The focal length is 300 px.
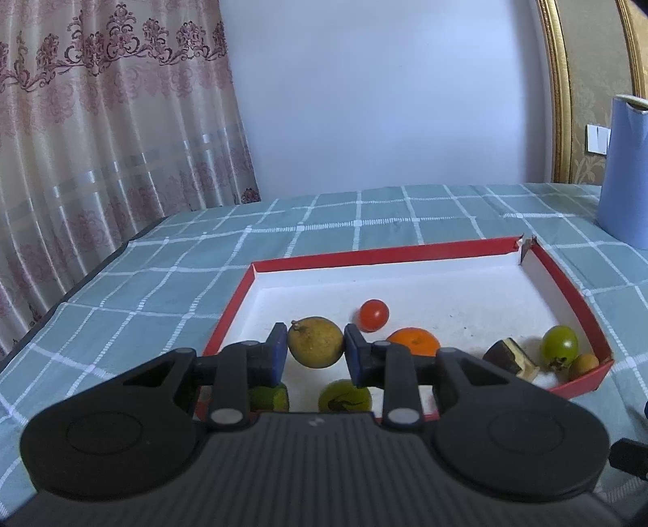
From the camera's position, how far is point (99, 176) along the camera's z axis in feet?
2.385

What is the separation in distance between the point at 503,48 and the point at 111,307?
121.6 centimetres

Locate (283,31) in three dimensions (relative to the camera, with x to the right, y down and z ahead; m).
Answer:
(-0.126, -0.872, 0.929)

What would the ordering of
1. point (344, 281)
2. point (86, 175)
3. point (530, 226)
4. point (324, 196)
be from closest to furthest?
1. point (344, 281)
2. point (530, 226)
3. point (324, 196)
4. point (86, 175)

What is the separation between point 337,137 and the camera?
1084 mm

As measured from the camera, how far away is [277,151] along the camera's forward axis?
1.212m

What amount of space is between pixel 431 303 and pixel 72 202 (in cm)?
95.3

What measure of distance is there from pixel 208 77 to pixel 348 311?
1213mm

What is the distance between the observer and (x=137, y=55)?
68.5 cm

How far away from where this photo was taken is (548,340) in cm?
17.1

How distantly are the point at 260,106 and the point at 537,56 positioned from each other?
108.7cm

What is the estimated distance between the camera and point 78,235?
2.354 feet

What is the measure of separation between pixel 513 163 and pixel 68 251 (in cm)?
148.2

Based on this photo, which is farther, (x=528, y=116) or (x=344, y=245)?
(x=528, y=116)

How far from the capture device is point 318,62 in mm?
956

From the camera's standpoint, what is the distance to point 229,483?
1.60 inches

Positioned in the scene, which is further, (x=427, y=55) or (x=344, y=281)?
(x=427, y=55)

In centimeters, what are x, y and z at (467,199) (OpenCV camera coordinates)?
(27.7, -10.5, 49.6)

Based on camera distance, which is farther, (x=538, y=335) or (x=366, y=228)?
(x=366, y=228)

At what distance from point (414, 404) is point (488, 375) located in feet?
0.100

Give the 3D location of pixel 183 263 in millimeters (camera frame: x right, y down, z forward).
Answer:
(-206, 11, 440)

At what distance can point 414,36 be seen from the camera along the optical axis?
78.0 centimetres

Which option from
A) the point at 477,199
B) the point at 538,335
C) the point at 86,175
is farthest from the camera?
the point at 86,175
